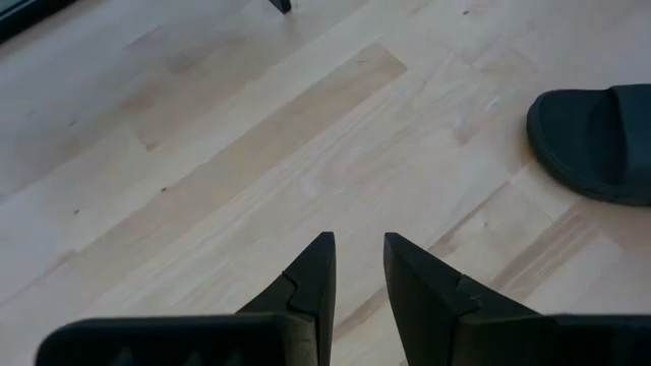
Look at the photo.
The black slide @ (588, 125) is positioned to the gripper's right.
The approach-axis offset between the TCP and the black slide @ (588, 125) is 17.7 cm.
